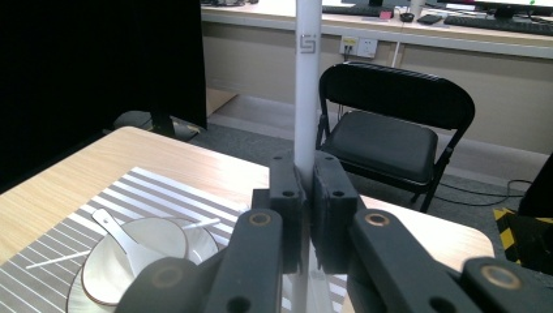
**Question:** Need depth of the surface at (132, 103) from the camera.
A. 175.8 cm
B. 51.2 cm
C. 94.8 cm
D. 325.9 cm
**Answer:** A. 175.8 cm

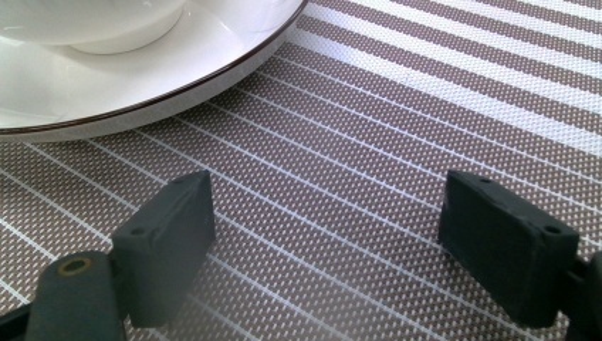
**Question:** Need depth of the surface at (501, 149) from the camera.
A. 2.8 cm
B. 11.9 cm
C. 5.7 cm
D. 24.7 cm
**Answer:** B. 11.9 cm

